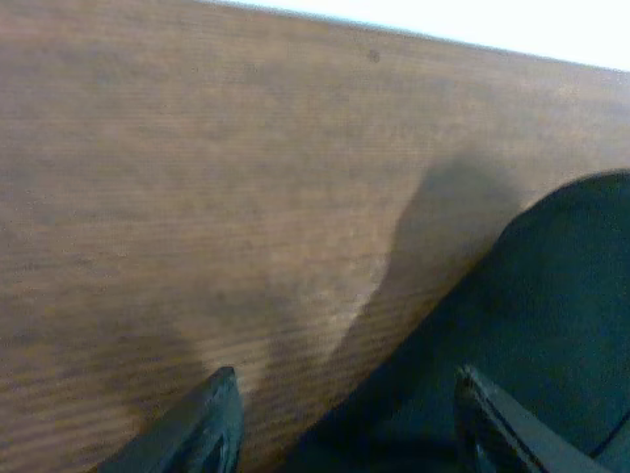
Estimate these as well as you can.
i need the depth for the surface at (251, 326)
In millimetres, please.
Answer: 112 millimetres
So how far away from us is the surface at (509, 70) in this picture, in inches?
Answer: 8.3 inches
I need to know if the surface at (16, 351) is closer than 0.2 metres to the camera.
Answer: yes
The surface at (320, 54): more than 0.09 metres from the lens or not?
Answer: yes
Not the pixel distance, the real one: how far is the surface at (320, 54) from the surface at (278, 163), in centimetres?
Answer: 5.5 centimetres
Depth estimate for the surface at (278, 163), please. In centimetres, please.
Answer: 13.6 centimetres
